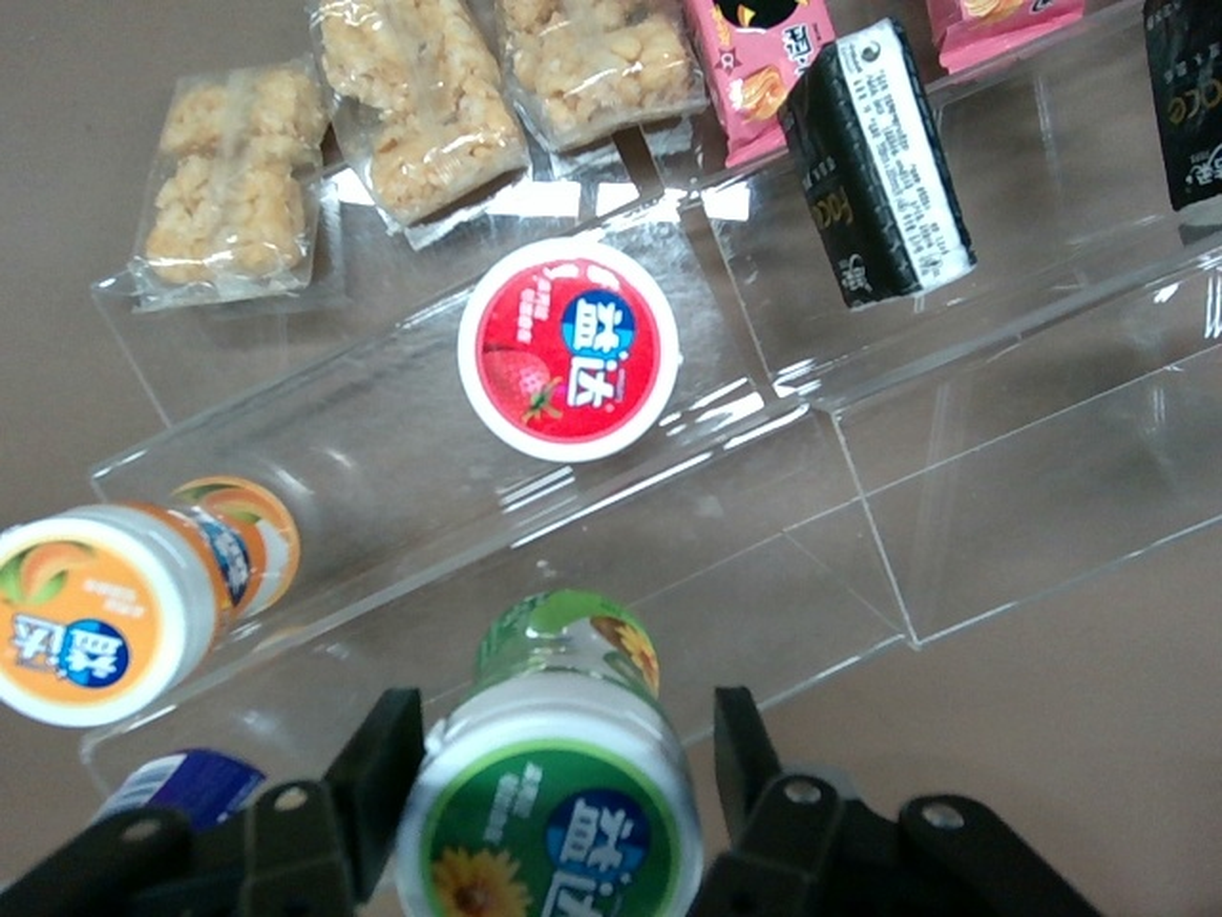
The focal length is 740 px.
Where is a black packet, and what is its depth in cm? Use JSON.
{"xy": [863, 142], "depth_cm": 20.5}
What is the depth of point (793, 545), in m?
0.357
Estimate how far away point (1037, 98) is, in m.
0.341
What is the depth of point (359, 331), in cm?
34.1
